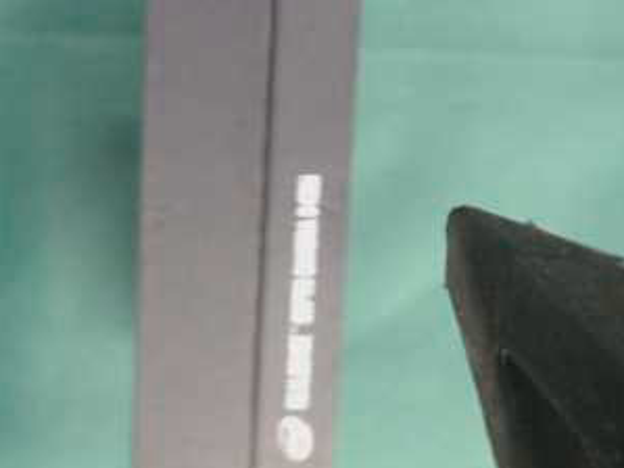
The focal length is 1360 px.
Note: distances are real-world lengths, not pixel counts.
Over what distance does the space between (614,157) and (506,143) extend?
3.4 centimetres

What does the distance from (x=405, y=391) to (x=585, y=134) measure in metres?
0.10

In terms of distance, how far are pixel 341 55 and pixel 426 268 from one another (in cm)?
13.1

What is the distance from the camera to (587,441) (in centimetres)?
12.4

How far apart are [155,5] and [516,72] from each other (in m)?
0.14

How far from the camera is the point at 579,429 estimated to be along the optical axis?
12.5cm

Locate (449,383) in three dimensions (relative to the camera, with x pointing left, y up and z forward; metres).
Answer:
(-0.045, -0.048, 0.447)

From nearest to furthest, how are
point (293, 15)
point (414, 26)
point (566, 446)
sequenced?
1. point (566, 446)
2. point (293, 15)
3. point (414, 26)

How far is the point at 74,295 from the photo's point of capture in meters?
0.43

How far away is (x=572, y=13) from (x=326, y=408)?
0.15 m

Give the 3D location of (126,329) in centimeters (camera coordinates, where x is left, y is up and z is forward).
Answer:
(6.0, -3.1, 43.5)

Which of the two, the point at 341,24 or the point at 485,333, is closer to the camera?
the point at 485,333

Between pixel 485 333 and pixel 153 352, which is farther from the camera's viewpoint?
pixel 153 352

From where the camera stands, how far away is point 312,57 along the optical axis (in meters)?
0.32

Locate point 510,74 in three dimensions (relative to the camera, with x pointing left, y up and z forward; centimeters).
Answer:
(-6.1, 4.9, 42.2)

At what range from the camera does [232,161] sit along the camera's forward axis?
0.33 metres

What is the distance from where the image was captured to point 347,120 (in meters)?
0.32

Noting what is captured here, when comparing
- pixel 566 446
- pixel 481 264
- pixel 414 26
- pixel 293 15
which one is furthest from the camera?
pixel 414 26

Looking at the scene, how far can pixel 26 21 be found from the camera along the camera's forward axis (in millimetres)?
410

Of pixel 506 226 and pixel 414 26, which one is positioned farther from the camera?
pixel 414 26

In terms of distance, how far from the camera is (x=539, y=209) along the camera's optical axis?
433mm

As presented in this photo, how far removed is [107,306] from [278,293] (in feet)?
0.38

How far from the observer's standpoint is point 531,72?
422mm
